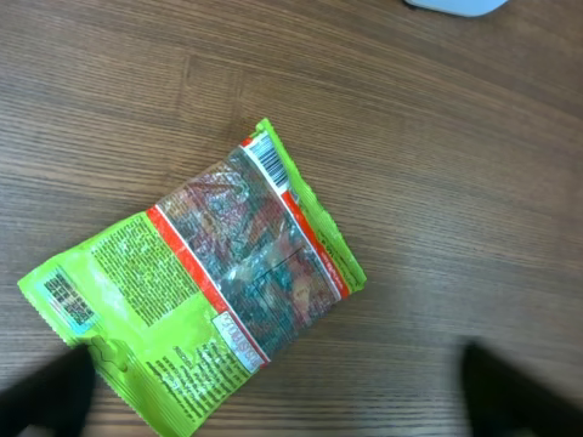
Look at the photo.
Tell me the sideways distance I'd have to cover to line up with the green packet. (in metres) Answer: 0.056 to the left
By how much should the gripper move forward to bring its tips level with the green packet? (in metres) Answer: 0.132
